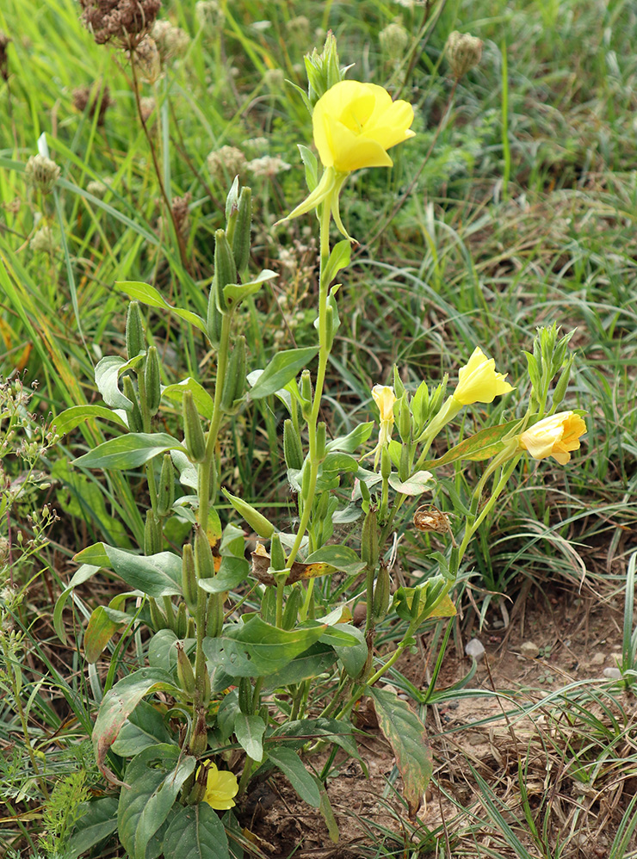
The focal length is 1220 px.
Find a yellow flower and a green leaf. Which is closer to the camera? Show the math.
Yellow flower: at (359, 126), depth ≈ 46.3 cm
Green leaf: at (405, 744), depth ≈ 53.2 cm
Compare the depths: 46.3 < 53.2
Closer to the camera: yellow flower
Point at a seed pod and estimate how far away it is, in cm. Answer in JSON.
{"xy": [243, 230], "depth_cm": 46.8}
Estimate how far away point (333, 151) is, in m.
0.453
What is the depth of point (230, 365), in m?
0.471
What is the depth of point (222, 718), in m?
0.545
